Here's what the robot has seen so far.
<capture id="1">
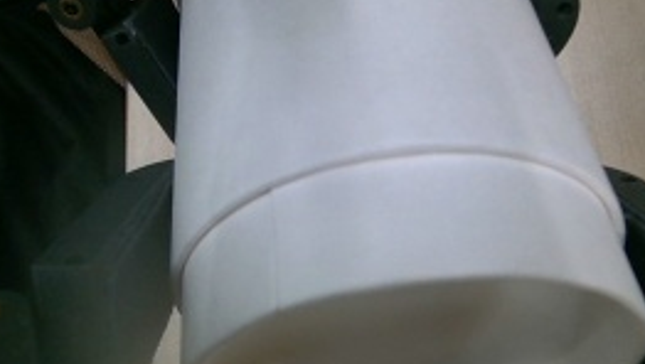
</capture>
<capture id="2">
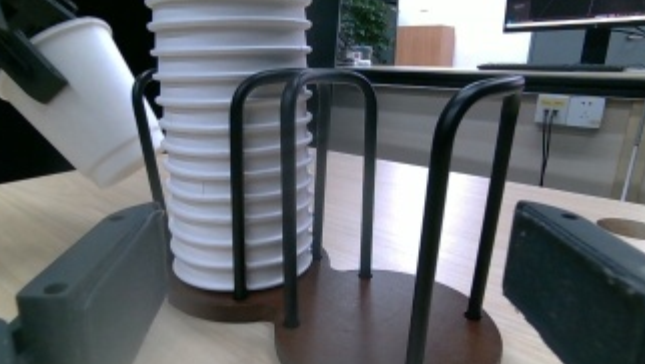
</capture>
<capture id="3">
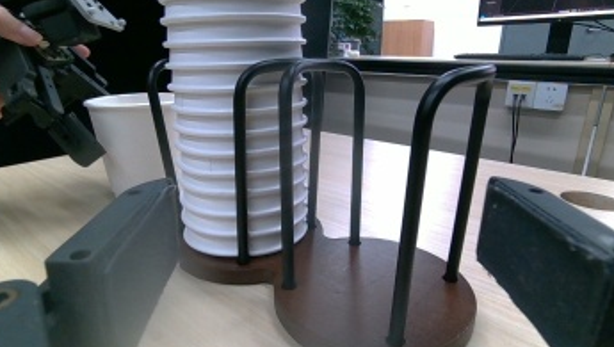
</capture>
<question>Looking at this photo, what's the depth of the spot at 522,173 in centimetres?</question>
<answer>44.7 centimetres.</answer>
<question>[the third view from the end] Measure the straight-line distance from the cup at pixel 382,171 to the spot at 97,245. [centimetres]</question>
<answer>3.5 centimetres.</answer>
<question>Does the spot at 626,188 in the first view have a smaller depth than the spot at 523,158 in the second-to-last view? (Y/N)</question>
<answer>Y.</answer>
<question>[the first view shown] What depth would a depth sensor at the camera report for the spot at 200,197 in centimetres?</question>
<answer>6.2 centimetres.</answer>
